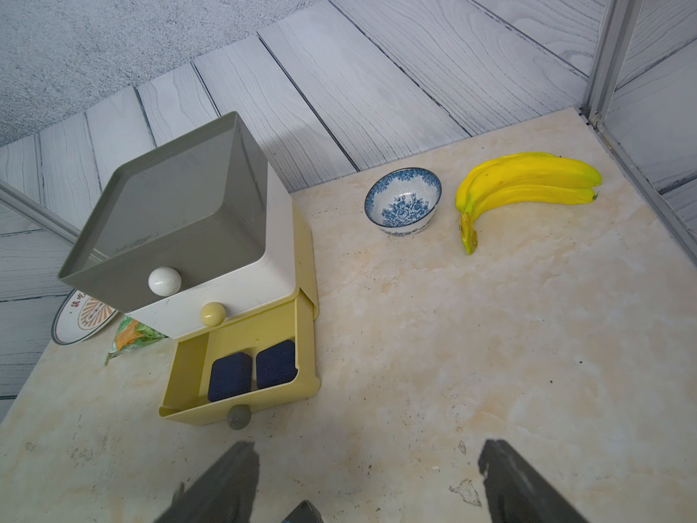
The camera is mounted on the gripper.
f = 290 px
Query: What is the depth value of the spot at (512, 113), in centimetres? A rough figure will do. Say it as you would aloud.
Result: fifty-three centimetres
Query: Estimate the distance between the camera and the spot at (295, 478). (Unit: centimetres) A rough figure will do. Say it as you would aloud.
Result: thirty-three centimetres
Query: Work out how far the spot at (524, 19) is from the camera's viewpoint. (Unit: centimetres) A rough figure will do. Say it as you would aloud.
Result: forty-three centimetres
Query: How far is the spot at (512, 113) located from the spot at (515, 416), in centimetres? A rough figure will do. Say it as you would aloud.
Result: forty-nine centimetres
